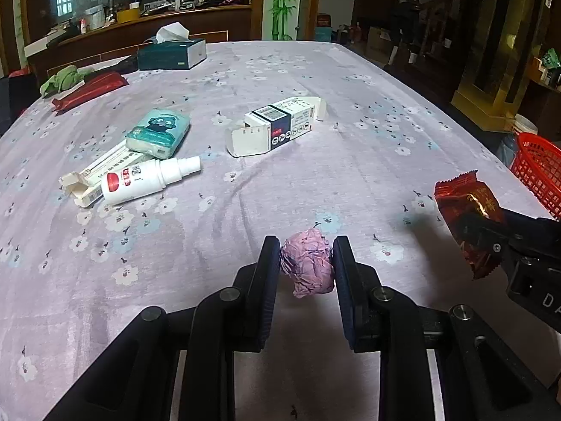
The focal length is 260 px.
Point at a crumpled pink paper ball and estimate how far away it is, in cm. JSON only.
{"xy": [309, 266], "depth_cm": 10.6}
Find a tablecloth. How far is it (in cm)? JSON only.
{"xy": [351, 114], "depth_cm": 36.0}
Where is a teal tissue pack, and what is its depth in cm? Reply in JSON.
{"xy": [159, 133], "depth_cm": 23.8}
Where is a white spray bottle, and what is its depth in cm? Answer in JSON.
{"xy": [148, 180], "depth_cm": 19.6}
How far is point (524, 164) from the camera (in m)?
0.291
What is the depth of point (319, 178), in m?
0.248
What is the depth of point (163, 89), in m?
0.393
